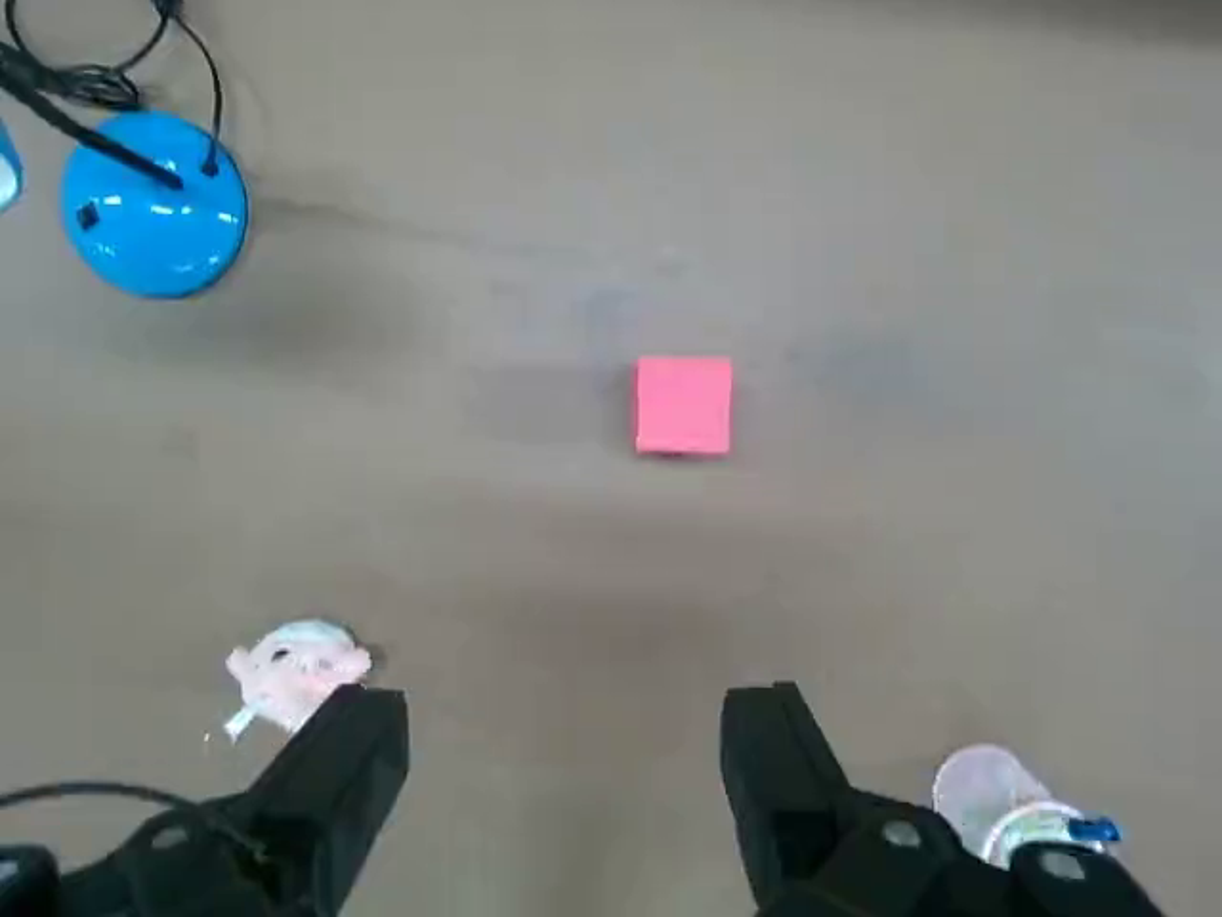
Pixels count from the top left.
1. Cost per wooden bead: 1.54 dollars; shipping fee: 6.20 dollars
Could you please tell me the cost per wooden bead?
The cost per wooden bead is 1.54 dollars.
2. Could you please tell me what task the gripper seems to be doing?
Possibly approaching objects to pick one up
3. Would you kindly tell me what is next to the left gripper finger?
A pale pink, pig-like item is next to the left gripper finger.
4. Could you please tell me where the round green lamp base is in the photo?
The round base is blue, at the upper left.
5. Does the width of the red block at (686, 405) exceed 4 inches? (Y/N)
N
